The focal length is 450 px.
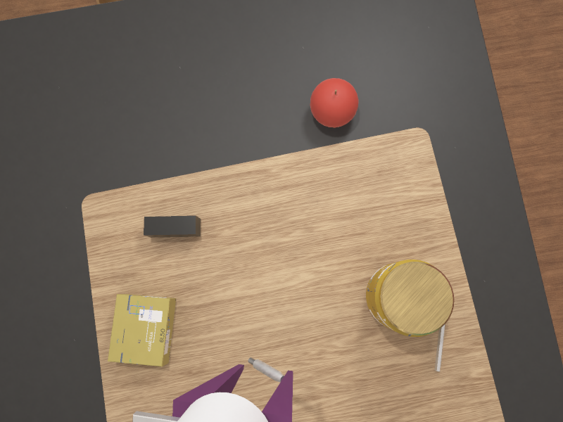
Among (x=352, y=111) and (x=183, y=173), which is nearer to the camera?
(x=352, y=111)

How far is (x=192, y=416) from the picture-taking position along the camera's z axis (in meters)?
0.261

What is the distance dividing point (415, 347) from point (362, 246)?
0.149 m

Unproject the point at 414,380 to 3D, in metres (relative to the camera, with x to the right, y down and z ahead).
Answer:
(0.173, 0.222, 0.589)

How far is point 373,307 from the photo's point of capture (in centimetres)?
55.0

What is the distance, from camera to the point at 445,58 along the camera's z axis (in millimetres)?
661

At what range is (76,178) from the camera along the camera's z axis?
2.173ft

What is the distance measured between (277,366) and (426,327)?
8.30 inches

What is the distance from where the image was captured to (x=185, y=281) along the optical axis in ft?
2.059

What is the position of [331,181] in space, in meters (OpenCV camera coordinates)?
(0.071, -0.041, 0.639)

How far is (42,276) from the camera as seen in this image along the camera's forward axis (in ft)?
2.103

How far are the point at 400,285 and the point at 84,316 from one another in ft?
1.411

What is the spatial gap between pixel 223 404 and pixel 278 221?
1.237ft

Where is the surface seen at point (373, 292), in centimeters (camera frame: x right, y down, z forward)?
(11.0, 9.7, 54.0)

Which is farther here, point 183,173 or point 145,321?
point 183,173

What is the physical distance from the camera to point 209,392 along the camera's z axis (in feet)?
1.071

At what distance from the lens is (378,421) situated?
1.914ft

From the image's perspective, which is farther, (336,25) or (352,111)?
(336,25)

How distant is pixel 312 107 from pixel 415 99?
6.18 inches

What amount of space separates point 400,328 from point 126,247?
0.387 meters

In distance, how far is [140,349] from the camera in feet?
1.925
